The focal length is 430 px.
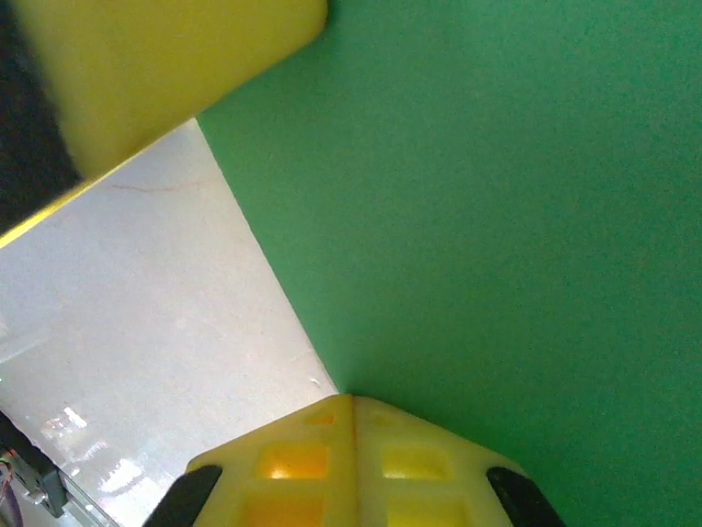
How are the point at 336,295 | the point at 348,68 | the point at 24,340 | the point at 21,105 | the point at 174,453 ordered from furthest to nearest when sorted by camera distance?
the point at 24,340 > the point at 174,453 > the point at 336,295 > the point at 348,68 > the point at 21,105

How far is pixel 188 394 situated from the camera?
133 mm

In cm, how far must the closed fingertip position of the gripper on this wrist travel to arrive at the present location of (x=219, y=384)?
4.5

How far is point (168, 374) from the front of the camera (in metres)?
0.134

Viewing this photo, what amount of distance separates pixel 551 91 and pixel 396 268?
3.4 cm

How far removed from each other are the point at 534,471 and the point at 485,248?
43 mm

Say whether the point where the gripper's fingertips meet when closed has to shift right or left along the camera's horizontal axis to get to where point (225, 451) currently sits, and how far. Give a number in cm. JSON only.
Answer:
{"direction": "left", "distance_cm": 2.1}

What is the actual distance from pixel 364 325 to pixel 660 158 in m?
0.052

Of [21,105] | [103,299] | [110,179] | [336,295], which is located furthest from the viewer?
[103,299]

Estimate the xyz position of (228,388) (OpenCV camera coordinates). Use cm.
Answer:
(-3.3, 3.4, 11.8)

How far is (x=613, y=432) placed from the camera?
6.4cm

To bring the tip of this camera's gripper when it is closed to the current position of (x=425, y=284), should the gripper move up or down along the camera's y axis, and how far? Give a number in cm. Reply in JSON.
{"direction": "up", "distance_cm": 3.0}

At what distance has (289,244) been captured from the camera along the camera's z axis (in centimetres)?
8.2

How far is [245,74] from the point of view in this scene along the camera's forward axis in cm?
4.5

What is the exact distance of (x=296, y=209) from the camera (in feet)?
0.253

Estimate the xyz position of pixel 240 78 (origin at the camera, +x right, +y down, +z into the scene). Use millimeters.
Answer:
(-11, -19, 45)

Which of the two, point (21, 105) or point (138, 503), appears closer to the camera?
point (21, 105)

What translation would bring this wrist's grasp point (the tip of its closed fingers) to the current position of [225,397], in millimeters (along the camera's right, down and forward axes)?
(-36, 4, 27)

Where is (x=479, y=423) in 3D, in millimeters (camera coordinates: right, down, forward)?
(23, 29, 77)

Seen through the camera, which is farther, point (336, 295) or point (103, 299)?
point (103, 299)

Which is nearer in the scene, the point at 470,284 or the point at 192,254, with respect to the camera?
the point at 470,284

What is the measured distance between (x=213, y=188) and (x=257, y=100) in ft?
0.074

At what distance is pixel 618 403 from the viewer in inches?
2.42

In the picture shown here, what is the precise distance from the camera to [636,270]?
0.052 meters

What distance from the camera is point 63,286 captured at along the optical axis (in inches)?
5.85

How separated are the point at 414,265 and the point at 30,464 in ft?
1.151

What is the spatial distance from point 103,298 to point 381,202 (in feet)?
0.359
